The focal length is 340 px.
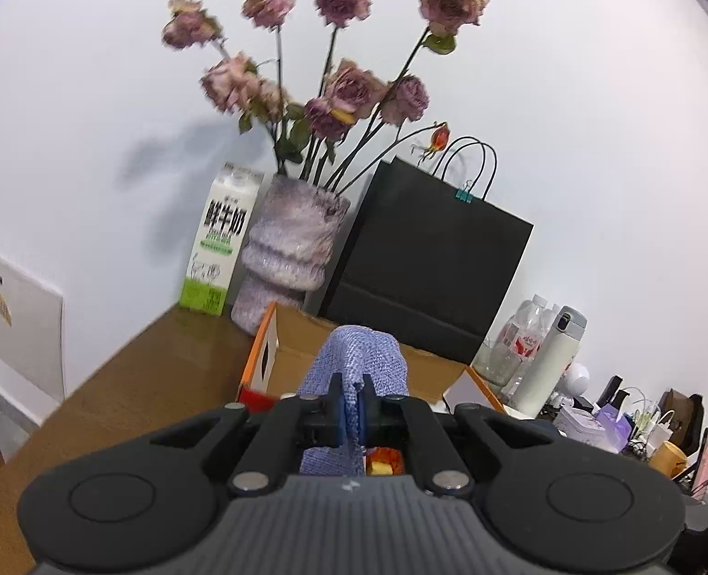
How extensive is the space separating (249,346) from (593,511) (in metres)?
0.482

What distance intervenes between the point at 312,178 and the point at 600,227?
2.084ft

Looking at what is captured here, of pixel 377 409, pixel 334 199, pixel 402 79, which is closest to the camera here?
pixel 377 409

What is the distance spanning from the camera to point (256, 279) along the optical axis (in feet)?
1.635

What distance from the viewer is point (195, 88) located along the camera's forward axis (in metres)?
0.512

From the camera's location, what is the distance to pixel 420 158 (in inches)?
22.21

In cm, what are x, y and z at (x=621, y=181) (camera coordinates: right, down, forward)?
(62.9, -25.5, 59.3)

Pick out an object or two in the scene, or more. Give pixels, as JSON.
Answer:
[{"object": "lavender knitted cloth", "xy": [355, 362]}]

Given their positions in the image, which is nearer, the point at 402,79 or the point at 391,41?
the point at 402,79

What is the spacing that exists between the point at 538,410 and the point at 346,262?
17.61 inches

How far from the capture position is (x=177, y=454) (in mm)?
62

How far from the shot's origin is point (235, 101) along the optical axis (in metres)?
0.333

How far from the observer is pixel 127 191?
1.795 ft

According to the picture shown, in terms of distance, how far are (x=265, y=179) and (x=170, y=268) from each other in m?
0.253

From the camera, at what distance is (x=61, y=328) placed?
60.3 centimetres

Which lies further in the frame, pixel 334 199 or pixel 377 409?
pixel 334 199

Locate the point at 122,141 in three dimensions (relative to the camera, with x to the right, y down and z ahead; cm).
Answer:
(-45.9, -29.4, 52.0)

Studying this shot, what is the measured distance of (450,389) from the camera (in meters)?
0.542
